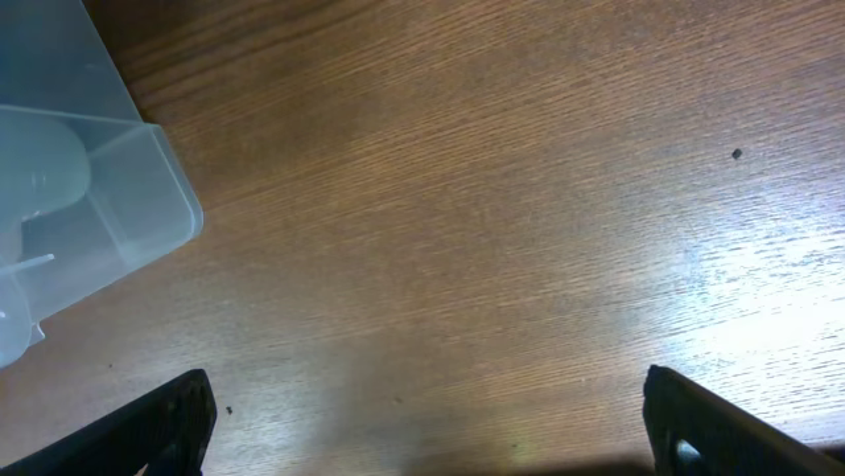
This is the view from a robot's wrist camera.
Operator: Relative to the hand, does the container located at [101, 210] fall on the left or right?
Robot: Left
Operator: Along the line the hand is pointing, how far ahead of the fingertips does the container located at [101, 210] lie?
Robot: 19.9 cm
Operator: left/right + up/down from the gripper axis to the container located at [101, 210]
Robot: 22.0 cm left, 3.4 cm down
